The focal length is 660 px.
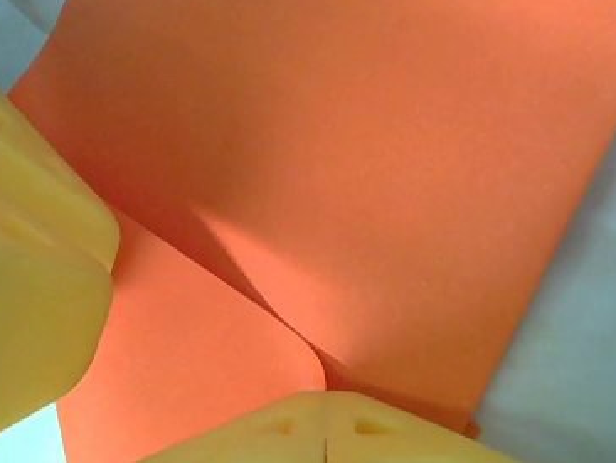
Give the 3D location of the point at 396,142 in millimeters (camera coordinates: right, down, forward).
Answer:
(12, -12, 88)

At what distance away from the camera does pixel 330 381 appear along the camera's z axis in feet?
0.31

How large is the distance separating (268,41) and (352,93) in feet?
0.05

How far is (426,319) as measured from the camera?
0.09 metres

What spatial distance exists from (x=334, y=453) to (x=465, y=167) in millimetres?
38

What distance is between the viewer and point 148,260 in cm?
10.8

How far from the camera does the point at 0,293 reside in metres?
0.07

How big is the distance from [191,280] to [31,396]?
0.03m

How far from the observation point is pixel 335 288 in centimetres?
9.3

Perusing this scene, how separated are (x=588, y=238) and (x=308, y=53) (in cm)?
4.5

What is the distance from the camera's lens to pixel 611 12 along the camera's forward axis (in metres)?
0.07

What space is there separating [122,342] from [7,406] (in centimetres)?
3.8

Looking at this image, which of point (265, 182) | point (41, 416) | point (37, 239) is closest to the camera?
point (37, 239)

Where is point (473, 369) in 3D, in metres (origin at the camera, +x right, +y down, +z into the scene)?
(0.021, 0.017, 0.085)

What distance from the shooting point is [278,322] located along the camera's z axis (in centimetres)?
9.7

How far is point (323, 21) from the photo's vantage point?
91mm

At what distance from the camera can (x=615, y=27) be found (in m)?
0.07

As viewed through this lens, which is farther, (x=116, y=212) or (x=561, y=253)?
(x=116, y=212)

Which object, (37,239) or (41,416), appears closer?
(37,239)

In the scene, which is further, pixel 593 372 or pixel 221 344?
pixel 221 344

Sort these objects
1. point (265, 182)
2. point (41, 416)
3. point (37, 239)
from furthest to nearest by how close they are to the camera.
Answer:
1. point (41, 416)
2. point (265, 182)
3. point (37, 239)

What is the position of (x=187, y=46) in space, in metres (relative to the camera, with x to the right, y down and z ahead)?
(-0.019, -0.029, 0.103)
